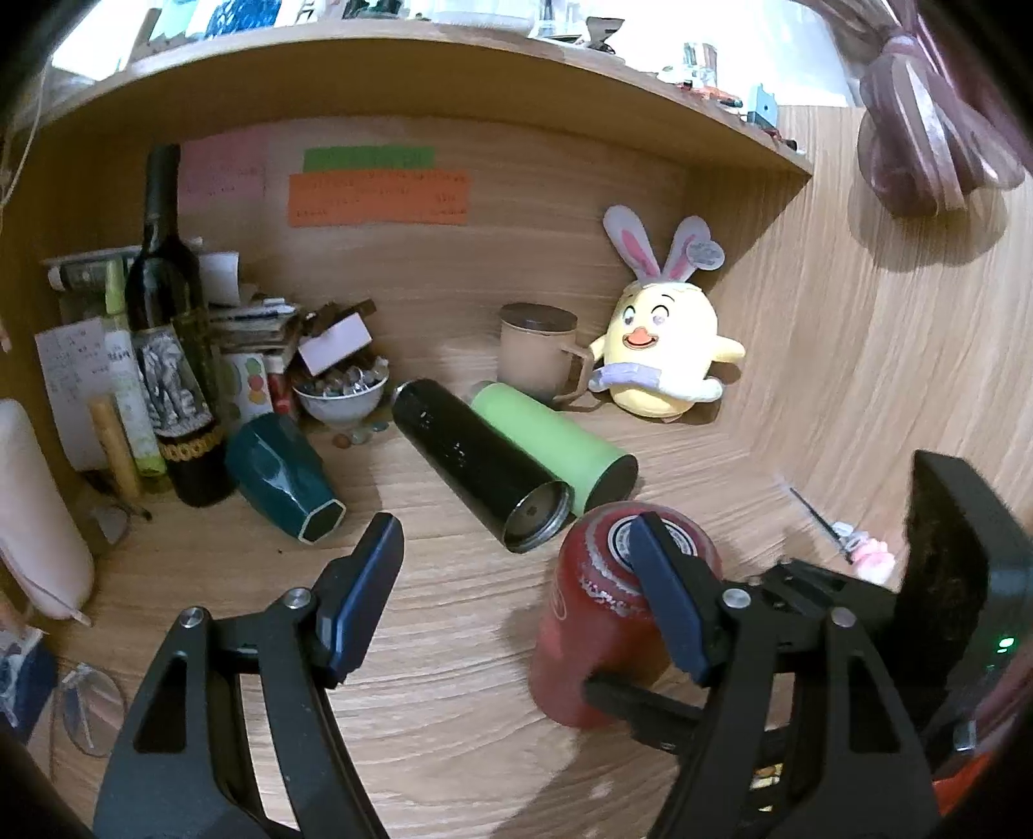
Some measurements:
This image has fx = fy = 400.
With left and right reversed by mistake, which of the black tumbler at (521,502) or the wine bottle at (184,394) would be picked as 'the one on the right'? Return JSON. Answer: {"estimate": "the wine bottle"}
Would the claim 'the wine bottle at (184,394) sits to the left of the black tumbler at (521,502) from the camera's view' be accurate? Return JSON. Answer: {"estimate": "yes"}
